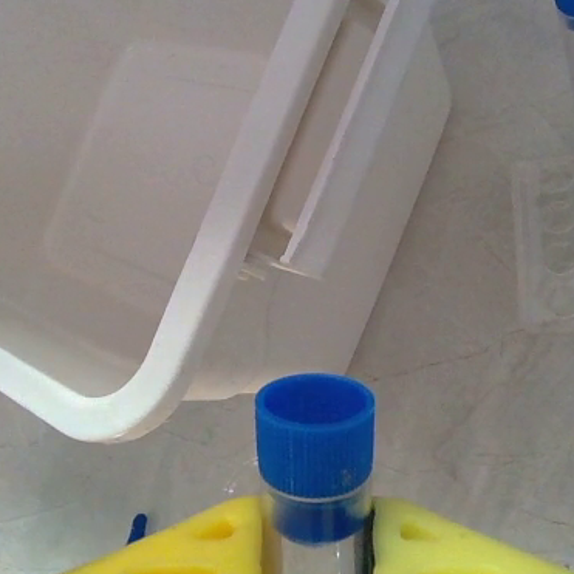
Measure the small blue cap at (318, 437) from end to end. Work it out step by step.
Actual size: about 1.4 cm
Opposite edges: (257, 437), (373, 437)
Size in pixels = 373 - 257 = 116 px
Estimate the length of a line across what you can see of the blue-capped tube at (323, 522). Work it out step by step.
Actual size: about 1.3 cm
Opposite edges: (268, 522), (367, 522)
Size in pixels = 367 - 268 = 99 px
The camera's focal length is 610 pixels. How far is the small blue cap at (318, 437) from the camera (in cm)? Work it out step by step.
Depth = focal length * actual size / size in pixels = 610 * 1.4 / 116 = 7.4 cm
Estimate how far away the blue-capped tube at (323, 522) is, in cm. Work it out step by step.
Depth = focal length * actual size / size in pixels = 610 * 1.3 / 99 = 8.0 cm
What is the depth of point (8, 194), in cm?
43.4
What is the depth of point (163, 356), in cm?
17.4
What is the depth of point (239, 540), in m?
0.076
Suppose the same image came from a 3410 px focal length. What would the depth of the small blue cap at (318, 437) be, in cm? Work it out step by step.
Depth = focal length * actual size / size in pixels = 3410 * 1.4 / 116 = 41.2 cm
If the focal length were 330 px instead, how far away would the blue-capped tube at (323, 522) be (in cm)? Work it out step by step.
Depth = focal length * actual size / size in pixels = 330 * 1.3 / 99 = 4.3 cm
